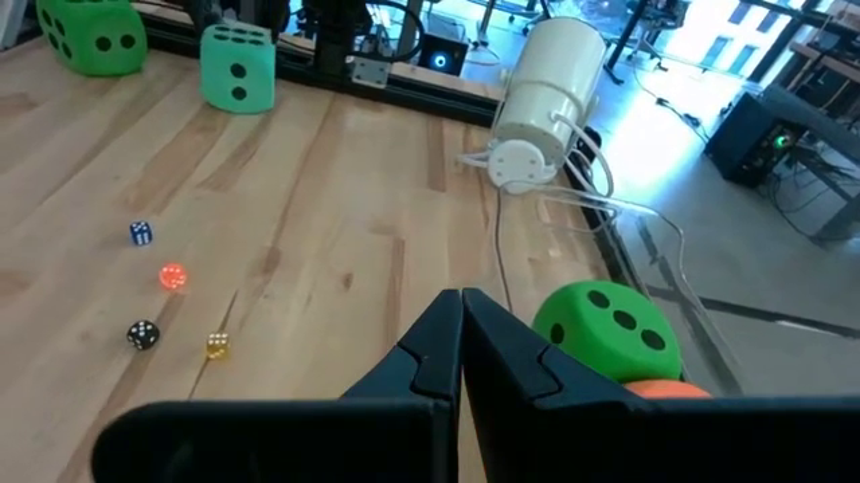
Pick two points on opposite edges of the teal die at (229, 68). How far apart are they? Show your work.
Physical size ≈ 7.9 cm
Edges: (202, 68), (273, 68)
Size in the image = 273 - 202 = 71 px
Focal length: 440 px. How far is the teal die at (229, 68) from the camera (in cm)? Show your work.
Depth = focal length × physical size / size in the image = 440 × 7.9 / 71 = 49.0 cm
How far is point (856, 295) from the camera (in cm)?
228.5
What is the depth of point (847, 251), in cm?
266.3
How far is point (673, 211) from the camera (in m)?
2.502
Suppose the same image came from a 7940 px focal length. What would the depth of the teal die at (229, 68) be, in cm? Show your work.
Depth = focal length × physical size / size in the image = 7940 × 7.9 / 71 = 883.5 cm
